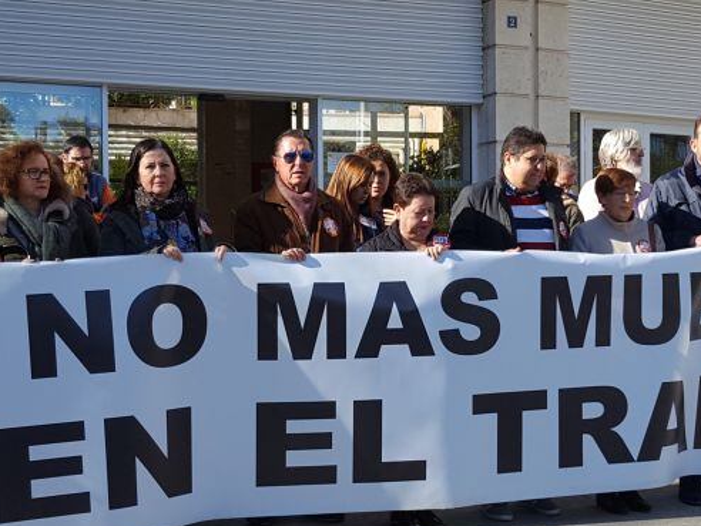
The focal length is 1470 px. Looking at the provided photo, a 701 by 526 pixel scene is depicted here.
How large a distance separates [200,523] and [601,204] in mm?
2450

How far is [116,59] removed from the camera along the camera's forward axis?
12744 mm

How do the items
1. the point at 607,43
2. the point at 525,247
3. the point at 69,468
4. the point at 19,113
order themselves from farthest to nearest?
1. the point at 607,43
2. the point at 19,113
3. the point at 525,247
4. the point at 69,468

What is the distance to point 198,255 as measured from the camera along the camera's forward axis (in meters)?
6.24

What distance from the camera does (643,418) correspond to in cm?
673

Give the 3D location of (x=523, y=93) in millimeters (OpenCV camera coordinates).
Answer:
(1677, -1648, 14215)

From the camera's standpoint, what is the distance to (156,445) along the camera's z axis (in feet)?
20.0

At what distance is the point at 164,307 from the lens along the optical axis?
6145 mm

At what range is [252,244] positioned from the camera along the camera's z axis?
22.8ft

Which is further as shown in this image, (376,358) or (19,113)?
(19,113)

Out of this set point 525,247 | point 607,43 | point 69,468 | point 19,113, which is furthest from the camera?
point 607,43

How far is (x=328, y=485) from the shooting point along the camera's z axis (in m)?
6.34

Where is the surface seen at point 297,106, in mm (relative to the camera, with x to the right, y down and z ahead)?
(-504, -1497, 14184)

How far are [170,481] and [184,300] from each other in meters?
0.74

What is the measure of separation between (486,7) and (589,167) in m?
2.04

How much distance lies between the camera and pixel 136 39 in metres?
12.8

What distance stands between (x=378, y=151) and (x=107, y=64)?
16.8 ft

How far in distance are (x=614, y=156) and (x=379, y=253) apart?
120 inches

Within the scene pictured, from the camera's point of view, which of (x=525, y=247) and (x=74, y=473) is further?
(x=525, y=247)

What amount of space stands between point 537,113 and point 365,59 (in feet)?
5.96

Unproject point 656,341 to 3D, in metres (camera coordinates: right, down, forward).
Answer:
(1.42, 0.37, 6.77)

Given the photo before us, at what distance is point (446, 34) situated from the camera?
1414 cm

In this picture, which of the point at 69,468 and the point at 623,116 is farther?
the point at 623,116
